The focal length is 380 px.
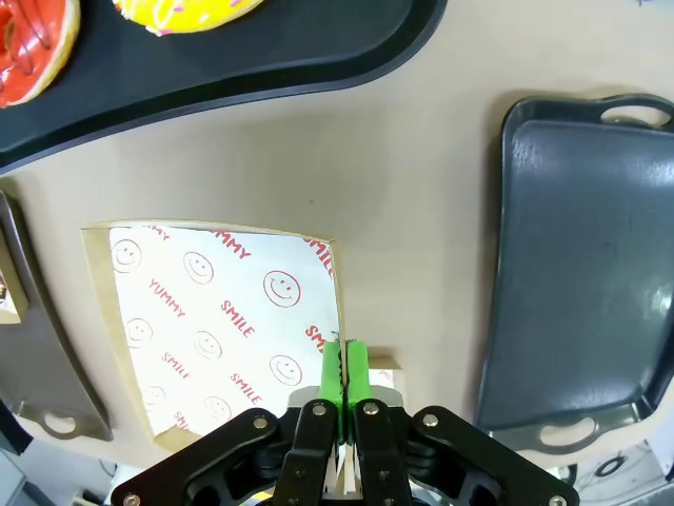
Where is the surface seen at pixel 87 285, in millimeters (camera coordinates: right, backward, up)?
(-280, -363, -27)

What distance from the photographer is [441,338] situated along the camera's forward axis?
35.8 centimetres

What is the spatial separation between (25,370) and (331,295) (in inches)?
23.53

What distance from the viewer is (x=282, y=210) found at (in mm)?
314

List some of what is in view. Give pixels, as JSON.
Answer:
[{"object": "box", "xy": [212, 328]}]

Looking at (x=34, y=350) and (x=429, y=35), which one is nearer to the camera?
(x=429, y=35)

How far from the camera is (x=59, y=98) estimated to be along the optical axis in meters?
0.274

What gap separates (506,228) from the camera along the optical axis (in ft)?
0.990

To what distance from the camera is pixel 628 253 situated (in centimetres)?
30.1

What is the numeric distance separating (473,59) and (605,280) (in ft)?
0.805

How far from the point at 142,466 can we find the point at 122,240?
541mm

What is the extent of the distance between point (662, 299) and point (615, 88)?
24.5 cm

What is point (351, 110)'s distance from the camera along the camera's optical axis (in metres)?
0.277

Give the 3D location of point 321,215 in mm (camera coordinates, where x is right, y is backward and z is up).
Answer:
(-14, -314, 38)

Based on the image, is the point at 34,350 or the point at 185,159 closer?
the point at 185,159

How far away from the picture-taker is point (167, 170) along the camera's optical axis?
305 mm

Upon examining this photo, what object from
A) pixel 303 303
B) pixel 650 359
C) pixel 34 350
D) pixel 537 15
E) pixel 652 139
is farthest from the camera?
pixel 34 350

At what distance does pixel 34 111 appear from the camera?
279 millimetres
